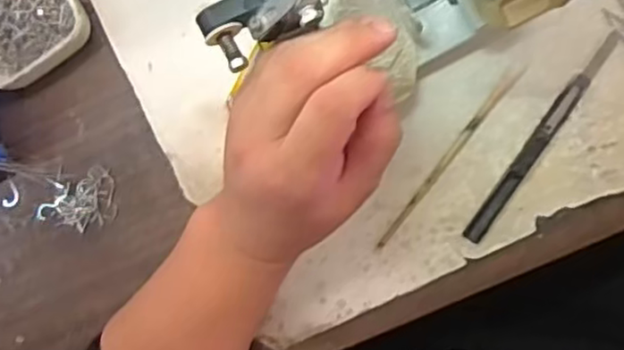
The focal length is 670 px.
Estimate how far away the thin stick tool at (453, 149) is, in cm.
43.2
